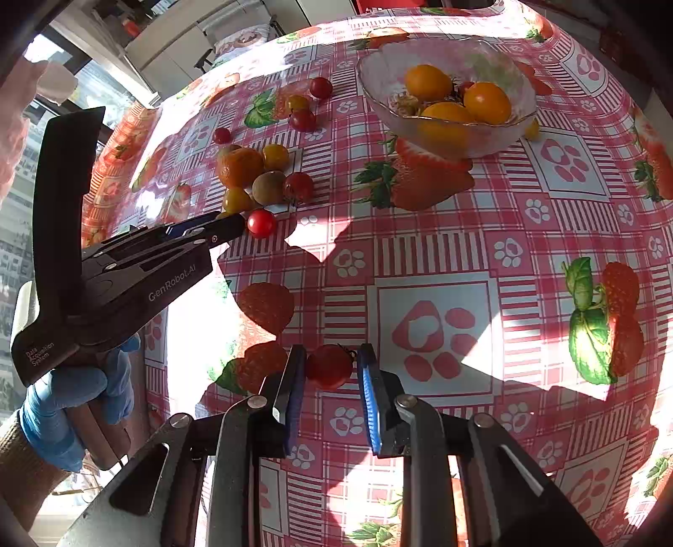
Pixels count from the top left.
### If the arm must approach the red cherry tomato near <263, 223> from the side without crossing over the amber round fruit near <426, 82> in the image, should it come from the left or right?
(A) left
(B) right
A

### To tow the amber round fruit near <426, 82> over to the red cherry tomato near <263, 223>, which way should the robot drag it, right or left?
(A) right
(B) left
B

